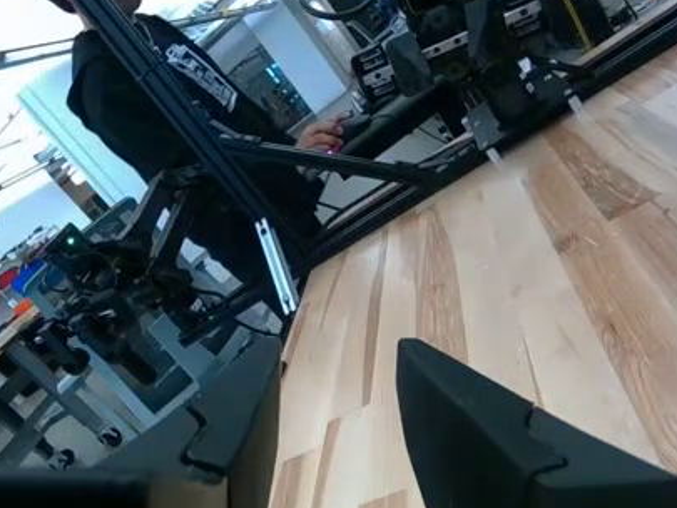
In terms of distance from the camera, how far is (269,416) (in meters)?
0.09

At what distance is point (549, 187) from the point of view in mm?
565

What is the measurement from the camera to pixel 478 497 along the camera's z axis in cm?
7.1

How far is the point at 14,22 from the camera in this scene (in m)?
3.68

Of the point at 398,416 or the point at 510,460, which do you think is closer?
the point at 510,460

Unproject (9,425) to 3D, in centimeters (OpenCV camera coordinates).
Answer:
(-167.9, 87.4, 259.8)

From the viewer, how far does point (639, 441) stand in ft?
0.92

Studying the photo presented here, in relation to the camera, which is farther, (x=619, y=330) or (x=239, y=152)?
(x=239, y=152)

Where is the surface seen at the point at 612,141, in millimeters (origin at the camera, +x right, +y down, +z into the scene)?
(267, -110, 560)

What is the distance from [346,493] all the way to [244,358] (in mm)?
323

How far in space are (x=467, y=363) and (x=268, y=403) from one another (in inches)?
14.00

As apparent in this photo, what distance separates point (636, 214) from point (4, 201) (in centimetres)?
478.8

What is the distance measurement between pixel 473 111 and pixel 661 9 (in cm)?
25.1

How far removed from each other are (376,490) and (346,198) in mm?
666

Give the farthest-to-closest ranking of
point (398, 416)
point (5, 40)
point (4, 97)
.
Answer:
point (4, 97), point (5, 40), point (398, 416)

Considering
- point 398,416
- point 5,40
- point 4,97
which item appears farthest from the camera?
point 4,97

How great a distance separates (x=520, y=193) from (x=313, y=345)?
0.909ft

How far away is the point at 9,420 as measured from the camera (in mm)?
2606

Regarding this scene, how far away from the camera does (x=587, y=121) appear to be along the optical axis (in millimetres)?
640

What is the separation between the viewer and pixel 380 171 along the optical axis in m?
0.76

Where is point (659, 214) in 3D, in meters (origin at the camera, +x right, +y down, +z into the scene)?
(0.234, -0.028, 0.419)

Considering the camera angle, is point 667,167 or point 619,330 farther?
point 667,167

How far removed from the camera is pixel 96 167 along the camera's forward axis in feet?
13.27
